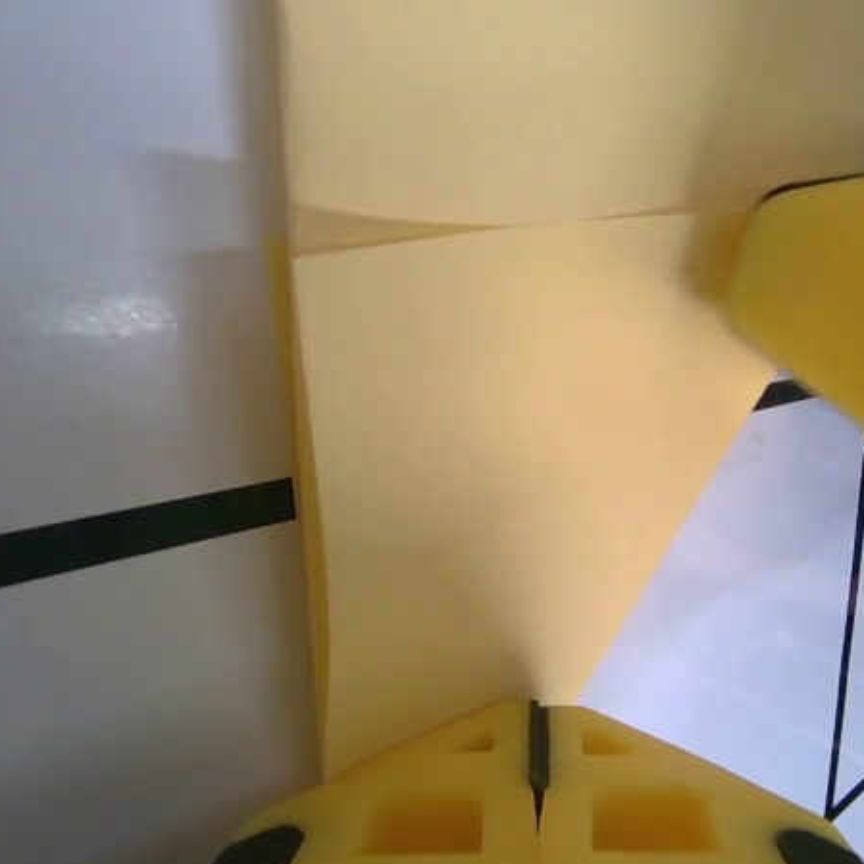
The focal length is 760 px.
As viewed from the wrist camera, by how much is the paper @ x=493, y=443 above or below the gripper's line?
up by 3.8 centimetres
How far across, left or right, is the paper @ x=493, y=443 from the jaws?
left by 0.5 centimetres
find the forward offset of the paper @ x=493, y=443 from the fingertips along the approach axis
roughly 0.6 centimetres
